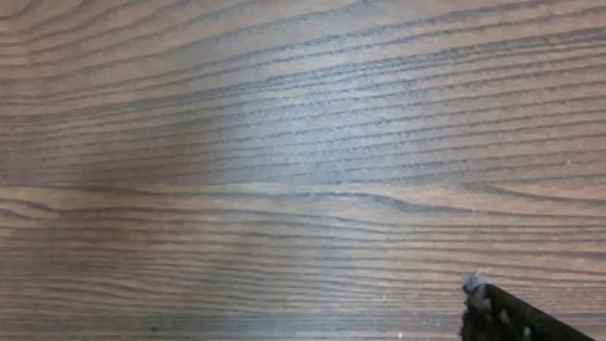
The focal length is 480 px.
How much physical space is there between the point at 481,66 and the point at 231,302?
19.9cm

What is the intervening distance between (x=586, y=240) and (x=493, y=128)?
0.084m

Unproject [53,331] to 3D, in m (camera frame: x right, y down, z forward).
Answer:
(-0.140, 0.091, 0.259)

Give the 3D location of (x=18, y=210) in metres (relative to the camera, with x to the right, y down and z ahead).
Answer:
(-0.162, 0.024, 0.255)

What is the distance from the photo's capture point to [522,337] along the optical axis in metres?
0.086

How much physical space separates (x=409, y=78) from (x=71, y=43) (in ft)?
0.651

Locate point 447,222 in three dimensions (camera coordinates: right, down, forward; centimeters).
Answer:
(8.2, 2.9, 29.1)

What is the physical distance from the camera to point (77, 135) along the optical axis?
25.9cm

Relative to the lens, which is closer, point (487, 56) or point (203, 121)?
point (203, 121)

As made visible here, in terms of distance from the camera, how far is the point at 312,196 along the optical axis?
0.916 ft

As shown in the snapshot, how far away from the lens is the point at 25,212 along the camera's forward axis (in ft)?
0.838

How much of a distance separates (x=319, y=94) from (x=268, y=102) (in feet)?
0.099

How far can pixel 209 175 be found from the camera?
0.270 metres

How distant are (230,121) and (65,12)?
4.56 inches

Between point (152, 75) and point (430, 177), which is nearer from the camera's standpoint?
point (152, 75)

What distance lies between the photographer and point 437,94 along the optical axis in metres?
0.289

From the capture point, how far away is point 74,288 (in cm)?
26.0

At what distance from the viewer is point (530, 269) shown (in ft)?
0.978

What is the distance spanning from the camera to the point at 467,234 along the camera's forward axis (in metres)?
0.293

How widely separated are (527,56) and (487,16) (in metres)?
0.033
